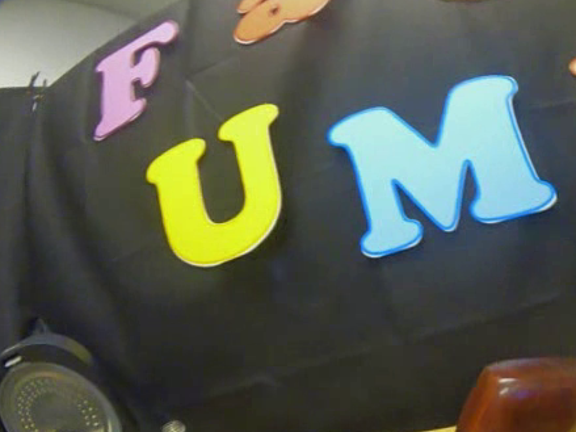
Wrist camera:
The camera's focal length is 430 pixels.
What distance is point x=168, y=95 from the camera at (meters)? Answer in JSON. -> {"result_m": 1.056}
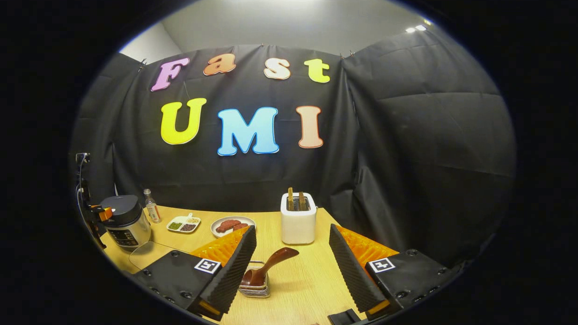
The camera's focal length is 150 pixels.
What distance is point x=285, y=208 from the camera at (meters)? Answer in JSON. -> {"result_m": 0.488}
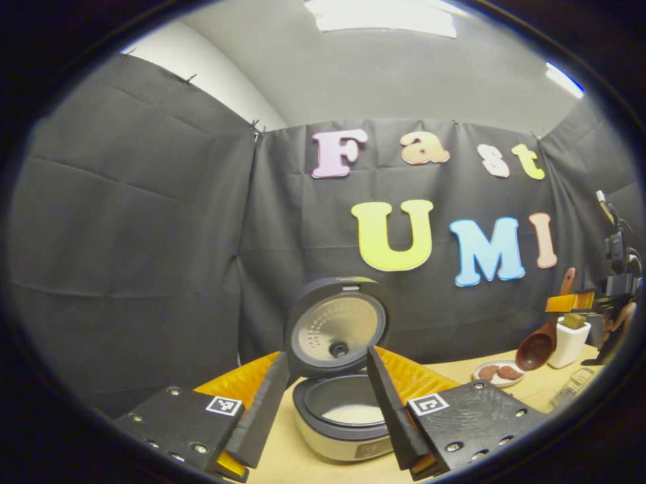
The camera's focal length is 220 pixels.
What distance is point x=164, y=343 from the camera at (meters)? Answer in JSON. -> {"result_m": 0.523}
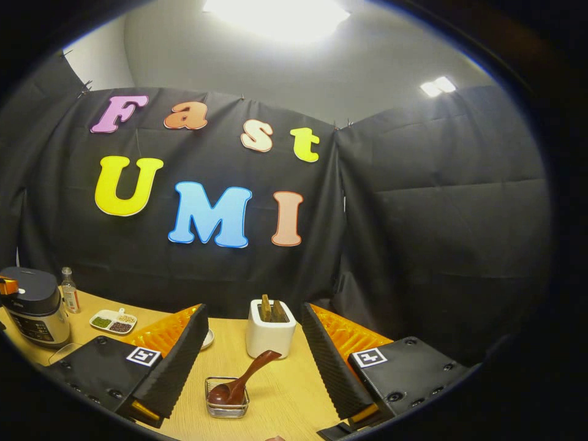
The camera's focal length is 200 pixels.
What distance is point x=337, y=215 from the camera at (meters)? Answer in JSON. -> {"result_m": 1.119}
